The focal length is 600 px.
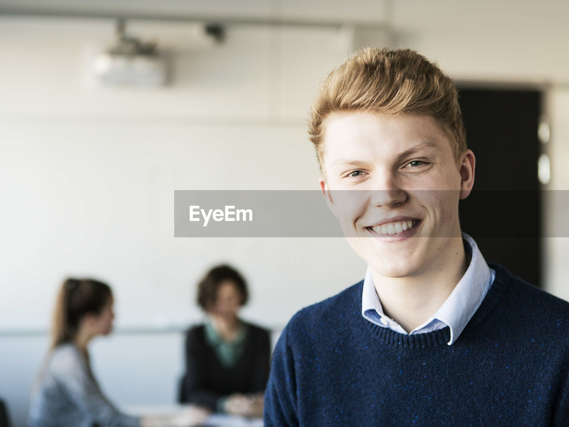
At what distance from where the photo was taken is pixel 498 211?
4520 millimetres

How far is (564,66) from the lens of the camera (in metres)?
4.57

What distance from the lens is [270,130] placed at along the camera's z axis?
4319mm

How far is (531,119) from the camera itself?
177 inches

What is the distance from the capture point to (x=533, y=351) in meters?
0.93

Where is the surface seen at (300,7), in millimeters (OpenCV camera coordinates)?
(111, -1486, 4340)

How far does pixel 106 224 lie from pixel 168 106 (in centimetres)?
93

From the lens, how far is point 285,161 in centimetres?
433

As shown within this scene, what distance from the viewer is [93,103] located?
4.13 metres

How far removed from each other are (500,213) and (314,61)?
1.78m

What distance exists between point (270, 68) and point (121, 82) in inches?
41.4

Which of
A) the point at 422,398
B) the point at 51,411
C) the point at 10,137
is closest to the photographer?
the point at 422,398

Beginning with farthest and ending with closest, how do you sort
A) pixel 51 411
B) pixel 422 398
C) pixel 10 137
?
1. pixel 10 137
2. pixel 51 411
3. pixel 422 398

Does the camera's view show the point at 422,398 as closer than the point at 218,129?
Yes

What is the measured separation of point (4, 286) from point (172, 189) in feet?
4.28

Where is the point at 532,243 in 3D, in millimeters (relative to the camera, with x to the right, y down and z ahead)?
(1865, 222, 4577)

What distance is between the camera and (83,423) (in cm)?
286

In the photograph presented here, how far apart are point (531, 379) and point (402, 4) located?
3.96 meters

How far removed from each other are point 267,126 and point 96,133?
3.93ft

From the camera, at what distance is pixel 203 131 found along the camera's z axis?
424cm

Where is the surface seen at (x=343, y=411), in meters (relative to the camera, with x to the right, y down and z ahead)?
(0.10, 0.34, 1.03)

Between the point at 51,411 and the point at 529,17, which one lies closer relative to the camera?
the point at 51,411

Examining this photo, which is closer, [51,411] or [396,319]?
[396,319]
